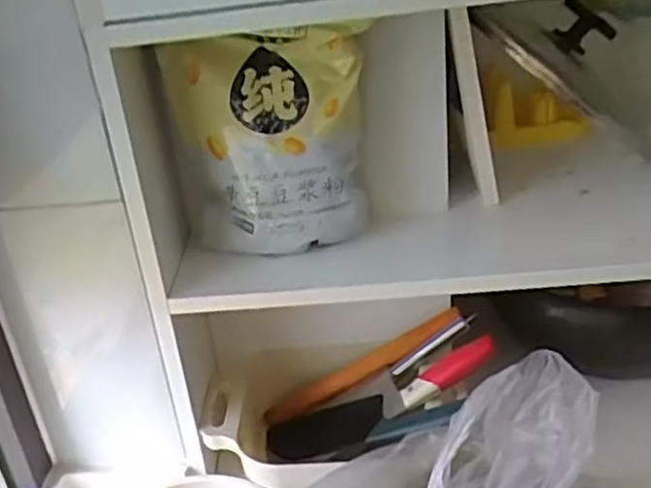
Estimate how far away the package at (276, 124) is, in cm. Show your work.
Edges: (263, 30), (263, 254)
Actual span ≈ 22.2 cm
Span in pixels = 254 - 30 = 224 px
Focal length ≈ 740 px
Depth = focal length × actual span / span in pixels = 740 × 22.2 / 224 = 73.3 cm
